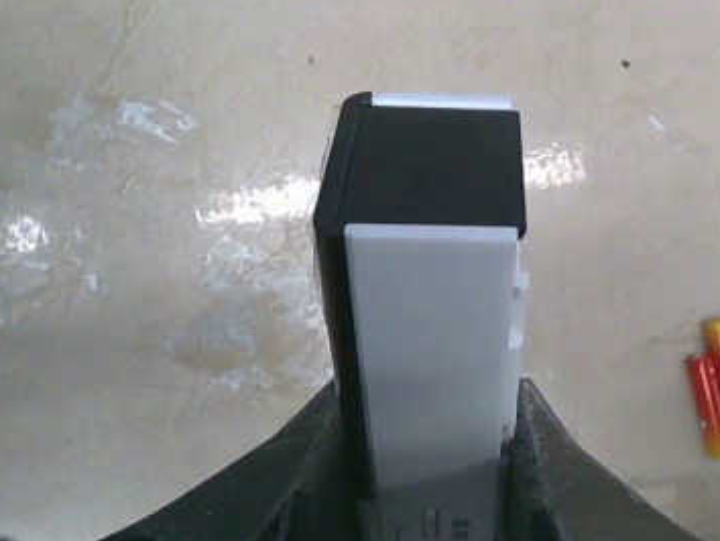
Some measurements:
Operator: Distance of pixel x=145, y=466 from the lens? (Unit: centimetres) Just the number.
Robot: 28.0
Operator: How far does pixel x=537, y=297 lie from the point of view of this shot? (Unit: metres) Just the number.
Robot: 0.301
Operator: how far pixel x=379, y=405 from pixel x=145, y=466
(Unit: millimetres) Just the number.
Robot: 199
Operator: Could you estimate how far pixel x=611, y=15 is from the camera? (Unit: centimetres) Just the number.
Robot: 30.7
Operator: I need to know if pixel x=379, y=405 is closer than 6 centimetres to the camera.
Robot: no
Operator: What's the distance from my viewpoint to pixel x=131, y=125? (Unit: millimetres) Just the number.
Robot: 280
